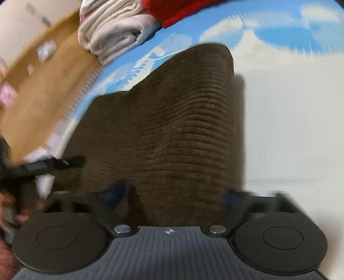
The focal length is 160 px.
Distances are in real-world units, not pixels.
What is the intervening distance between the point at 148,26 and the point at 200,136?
86.1 cm

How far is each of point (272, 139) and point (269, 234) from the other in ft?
0.42

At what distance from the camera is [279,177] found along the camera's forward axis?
125mm

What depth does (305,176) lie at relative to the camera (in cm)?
10.8

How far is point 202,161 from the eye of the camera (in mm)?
117

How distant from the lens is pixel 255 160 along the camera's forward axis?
0.488 ft

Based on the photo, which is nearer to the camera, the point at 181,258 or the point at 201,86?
the point at 181,258

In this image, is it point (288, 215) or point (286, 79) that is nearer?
point (288, 215)

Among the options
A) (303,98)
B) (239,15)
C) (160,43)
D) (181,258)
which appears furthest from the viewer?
(160,43)

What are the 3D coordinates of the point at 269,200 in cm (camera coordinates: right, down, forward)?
(5.6, 3.2, 7.6)

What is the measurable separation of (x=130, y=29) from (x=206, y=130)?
2.971 ft

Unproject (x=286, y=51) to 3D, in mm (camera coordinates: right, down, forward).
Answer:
(203, -167, 194)

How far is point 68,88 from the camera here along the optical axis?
0.90 metres

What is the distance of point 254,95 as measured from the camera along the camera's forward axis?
19.1cm

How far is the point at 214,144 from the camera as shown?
12.1cm

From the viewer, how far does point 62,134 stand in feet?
2.53

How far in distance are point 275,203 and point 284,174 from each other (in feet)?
0.23

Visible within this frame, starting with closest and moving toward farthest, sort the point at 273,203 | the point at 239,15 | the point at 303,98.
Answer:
the point at 273,203 < the point at 303,98 < the point at 239,15

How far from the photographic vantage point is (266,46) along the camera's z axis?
0.745 feet

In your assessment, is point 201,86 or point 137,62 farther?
point 137,62

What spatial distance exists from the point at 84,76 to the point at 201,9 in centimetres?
90.6

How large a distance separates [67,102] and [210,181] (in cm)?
113.4

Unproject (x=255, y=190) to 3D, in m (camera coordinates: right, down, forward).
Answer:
(0.081, 0.043, 0.134)
